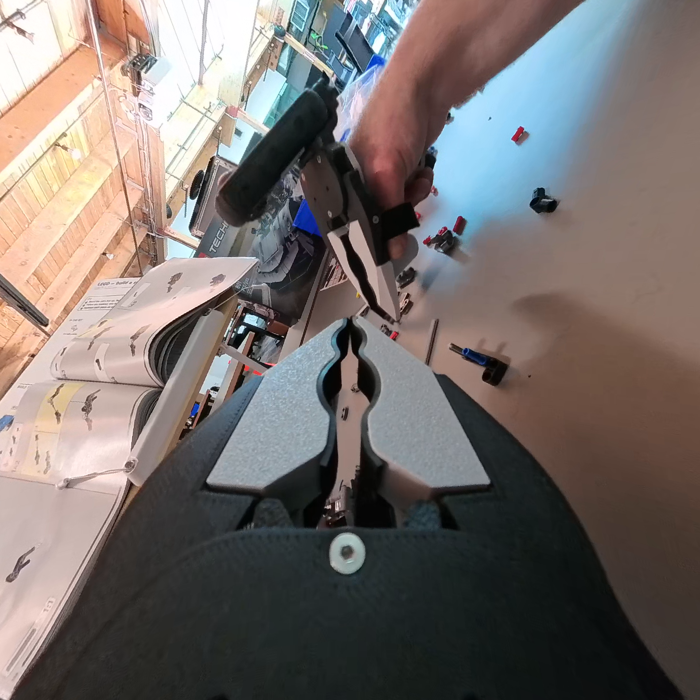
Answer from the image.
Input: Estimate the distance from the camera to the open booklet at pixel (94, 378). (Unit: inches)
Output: 14.1
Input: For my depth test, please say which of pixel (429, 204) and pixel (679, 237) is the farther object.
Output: pixel (429, 204)
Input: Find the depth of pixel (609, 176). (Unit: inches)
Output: 6.5
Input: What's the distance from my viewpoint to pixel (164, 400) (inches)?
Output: 12.6
